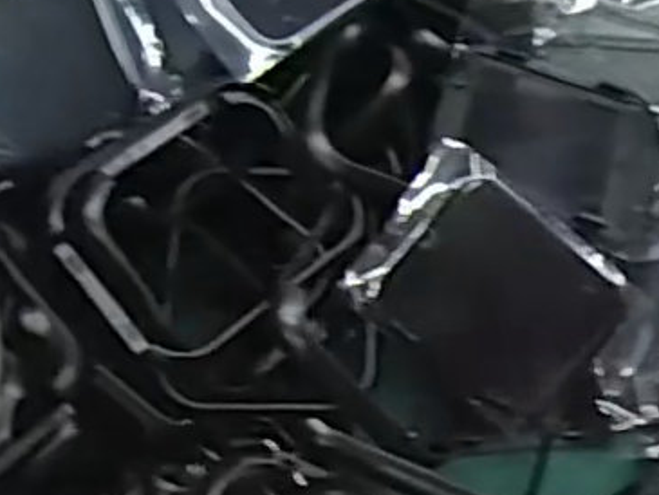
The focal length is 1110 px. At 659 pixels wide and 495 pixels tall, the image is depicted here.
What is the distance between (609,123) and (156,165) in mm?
80

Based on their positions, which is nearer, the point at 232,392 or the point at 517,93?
the point at 232,392

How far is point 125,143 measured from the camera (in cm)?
18.1

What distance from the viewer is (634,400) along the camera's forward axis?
0.612ft

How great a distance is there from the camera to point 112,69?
0.619 feet

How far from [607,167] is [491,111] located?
0.023 meters

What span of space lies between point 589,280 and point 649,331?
1.5cm

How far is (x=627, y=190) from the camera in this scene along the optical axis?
19.2cm

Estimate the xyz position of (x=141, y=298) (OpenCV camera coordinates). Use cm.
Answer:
(-2.8, 0.8, 17.6)

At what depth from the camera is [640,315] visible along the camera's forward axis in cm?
18.8

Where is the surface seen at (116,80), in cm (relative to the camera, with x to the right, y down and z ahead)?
(-3.5, -2.8, 18.9)

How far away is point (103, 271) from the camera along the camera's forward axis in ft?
0.576

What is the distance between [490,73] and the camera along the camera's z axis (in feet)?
0.652

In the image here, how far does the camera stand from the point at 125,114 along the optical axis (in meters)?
0.187

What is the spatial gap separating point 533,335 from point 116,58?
0.274 feet

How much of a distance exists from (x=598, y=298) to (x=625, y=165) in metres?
0.026

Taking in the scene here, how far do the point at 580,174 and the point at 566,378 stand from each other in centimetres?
3.6

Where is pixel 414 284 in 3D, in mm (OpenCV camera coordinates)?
(14, 6, 183)

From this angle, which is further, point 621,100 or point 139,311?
point 621,100

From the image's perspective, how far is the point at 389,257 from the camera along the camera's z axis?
7.17 inches
